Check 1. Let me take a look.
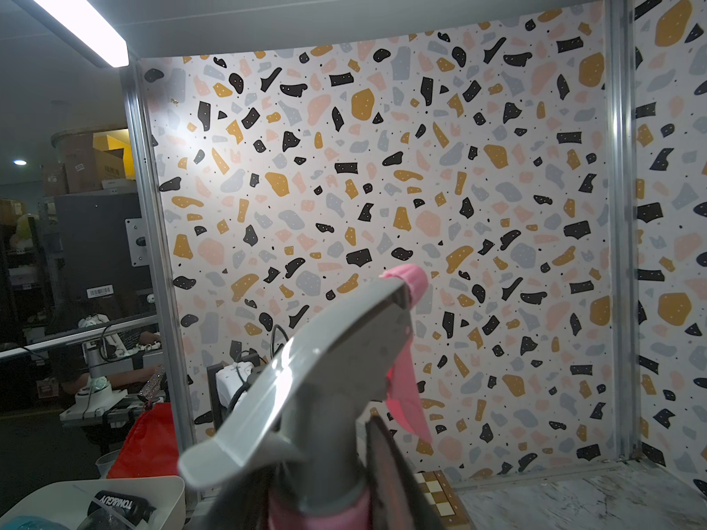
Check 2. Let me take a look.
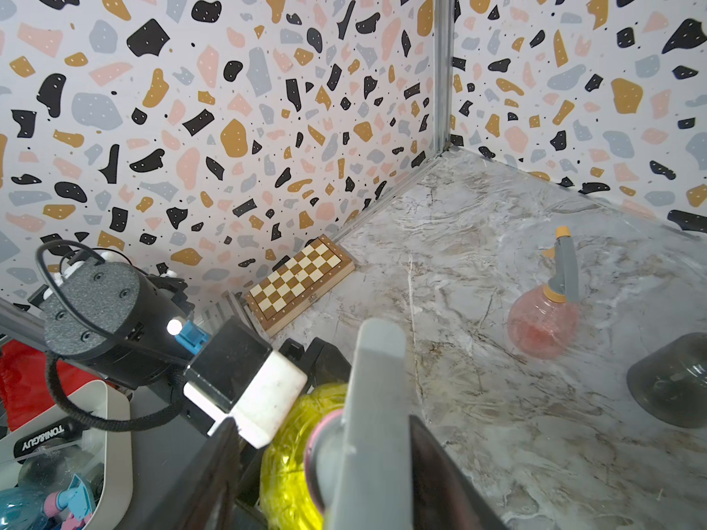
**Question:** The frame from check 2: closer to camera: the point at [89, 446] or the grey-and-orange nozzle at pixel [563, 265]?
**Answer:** the grey-and-orange nozzle at pixel [563, 265]

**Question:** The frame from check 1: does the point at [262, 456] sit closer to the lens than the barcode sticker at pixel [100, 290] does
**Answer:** yes

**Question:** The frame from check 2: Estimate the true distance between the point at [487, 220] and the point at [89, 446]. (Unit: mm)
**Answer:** approximately 907mm

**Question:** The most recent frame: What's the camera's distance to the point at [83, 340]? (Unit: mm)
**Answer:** approximately 147mm

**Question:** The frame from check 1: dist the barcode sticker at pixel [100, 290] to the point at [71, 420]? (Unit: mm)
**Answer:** approximately 674mm

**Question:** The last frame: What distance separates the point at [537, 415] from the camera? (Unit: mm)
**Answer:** approximately 467mm

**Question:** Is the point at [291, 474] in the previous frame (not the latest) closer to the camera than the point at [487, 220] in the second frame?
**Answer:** yes

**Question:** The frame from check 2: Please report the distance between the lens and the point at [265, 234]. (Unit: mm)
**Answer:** approximately 703mm

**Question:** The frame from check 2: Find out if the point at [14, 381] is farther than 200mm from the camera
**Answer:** yes

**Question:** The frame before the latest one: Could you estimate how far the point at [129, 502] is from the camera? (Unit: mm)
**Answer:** approximately 566mm

